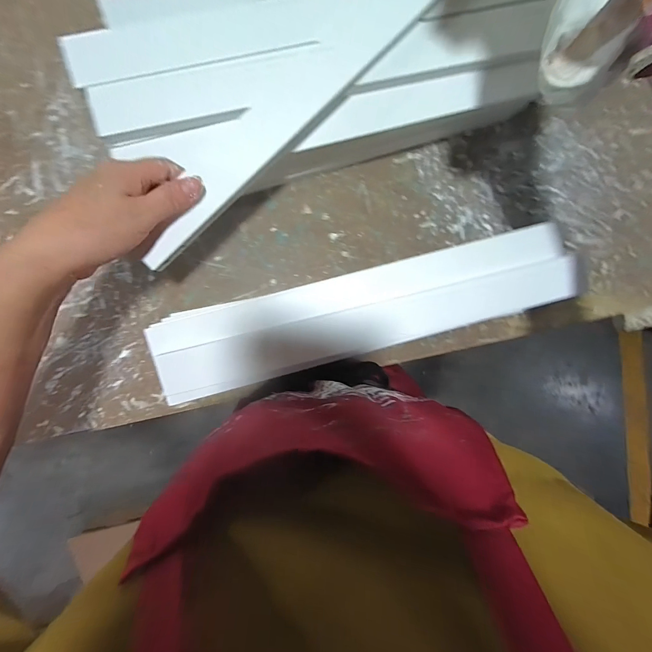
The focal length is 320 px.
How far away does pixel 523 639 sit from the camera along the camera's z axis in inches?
4.83

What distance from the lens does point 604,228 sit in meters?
0.41

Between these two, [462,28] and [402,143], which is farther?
[402,143]

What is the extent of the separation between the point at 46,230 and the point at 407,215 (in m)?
0.35

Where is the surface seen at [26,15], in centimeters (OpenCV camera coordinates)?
(-32.0, -33.2, 34.0)

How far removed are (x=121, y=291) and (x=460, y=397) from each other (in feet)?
4.50

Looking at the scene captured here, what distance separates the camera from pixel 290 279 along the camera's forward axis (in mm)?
392

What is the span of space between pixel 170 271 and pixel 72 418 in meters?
0.22

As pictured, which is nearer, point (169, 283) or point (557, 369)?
point (169, 283)

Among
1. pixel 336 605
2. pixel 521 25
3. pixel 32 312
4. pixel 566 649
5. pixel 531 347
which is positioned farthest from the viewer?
pixel 531 347

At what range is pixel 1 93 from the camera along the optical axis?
0.34 meters

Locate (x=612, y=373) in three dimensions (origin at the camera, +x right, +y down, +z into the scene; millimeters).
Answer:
(1202, 201, 1337)

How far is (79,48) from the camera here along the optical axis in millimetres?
266

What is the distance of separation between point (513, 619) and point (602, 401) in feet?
5.63

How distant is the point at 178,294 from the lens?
1.272 ft

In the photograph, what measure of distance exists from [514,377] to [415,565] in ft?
5.62

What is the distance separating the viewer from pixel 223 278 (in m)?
0.39

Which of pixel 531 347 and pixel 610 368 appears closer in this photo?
pixel 610 368

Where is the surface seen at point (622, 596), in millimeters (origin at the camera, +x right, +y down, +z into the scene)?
(125, 114, 134)

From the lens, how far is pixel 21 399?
0.23 meters

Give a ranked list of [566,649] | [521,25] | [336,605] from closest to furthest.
1. [566,649]
2. [336,605]
3. [521,25]

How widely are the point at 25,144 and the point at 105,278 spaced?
164 millimetres

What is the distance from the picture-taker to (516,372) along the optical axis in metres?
1.59
